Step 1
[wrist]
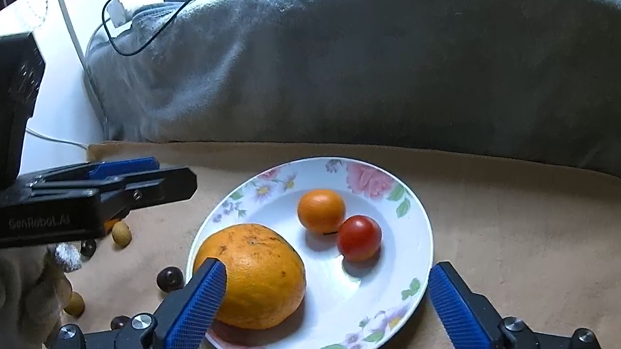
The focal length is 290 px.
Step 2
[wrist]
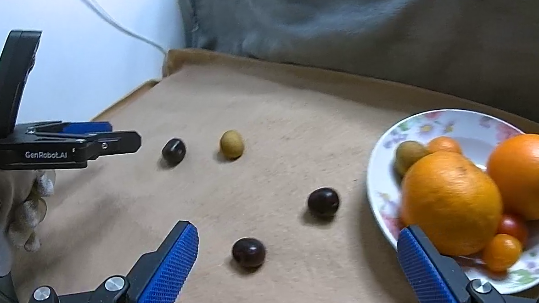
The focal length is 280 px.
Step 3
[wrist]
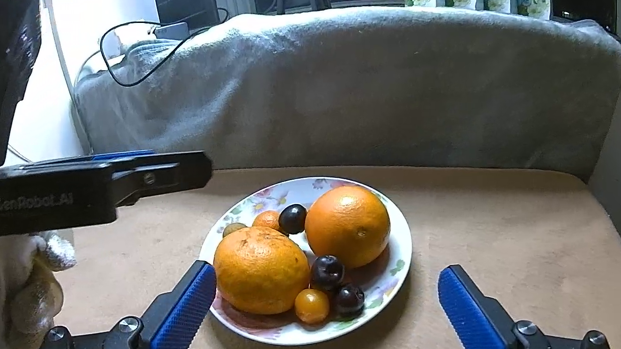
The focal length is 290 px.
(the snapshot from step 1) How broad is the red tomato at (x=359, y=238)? Around 30mm.
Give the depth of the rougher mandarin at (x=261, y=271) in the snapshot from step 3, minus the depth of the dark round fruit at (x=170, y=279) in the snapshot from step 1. -31mm.
